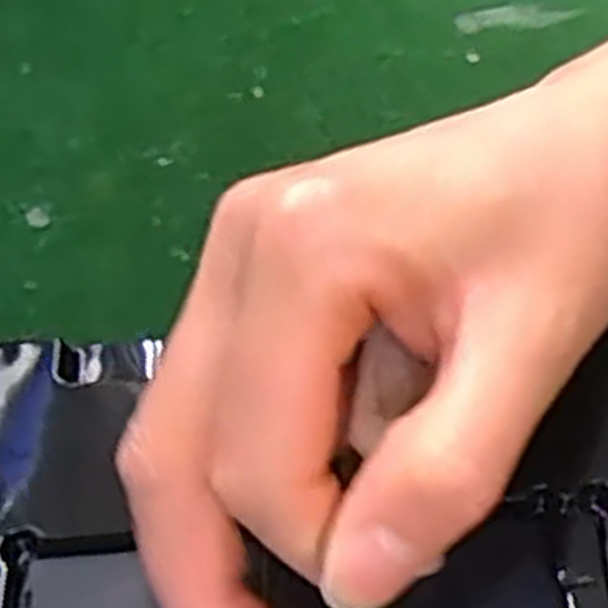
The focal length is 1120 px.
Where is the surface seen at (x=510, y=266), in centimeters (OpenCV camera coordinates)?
(3.7, -0.7, 19.8)

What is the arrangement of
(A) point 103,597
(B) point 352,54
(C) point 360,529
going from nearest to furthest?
(C) point 360,529 → (A) point 103,597 → (B) point 352,54

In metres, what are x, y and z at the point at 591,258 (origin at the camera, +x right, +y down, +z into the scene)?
(0.053, -0.008, 0.204)

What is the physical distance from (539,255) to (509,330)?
0.016 metres

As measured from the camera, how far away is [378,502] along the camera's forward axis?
188mm

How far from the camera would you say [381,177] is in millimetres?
200

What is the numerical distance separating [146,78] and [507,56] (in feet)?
0.373

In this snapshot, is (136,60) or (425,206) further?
(136,60)

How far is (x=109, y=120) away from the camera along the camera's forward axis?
0.341 meters

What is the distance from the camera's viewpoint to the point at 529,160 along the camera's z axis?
0.209 meters

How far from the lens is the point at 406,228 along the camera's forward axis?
19.4 cm

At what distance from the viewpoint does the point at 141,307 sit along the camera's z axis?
0.297 m

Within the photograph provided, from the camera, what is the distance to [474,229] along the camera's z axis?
19.7 cm

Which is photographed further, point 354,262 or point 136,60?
point 136,60

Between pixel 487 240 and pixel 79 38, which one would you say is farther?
pixel 79 38

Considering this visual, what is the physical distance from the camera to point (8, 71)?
35.6 centimetres

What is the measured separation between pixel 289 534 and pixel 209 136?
165 mm

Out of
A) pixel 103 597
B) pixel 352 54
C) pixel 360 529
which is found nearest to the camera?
pixel 360 529

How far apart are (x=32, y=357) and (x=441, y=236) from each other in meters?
0.120

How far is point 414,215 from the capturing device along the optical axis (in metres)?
0.195

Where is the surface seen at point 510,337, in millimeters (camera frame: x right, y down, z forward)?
(36, 6, 195)

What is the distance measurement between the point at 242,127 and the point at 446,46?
2.80 inches

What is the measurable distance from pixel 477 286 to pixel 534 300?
0.011m
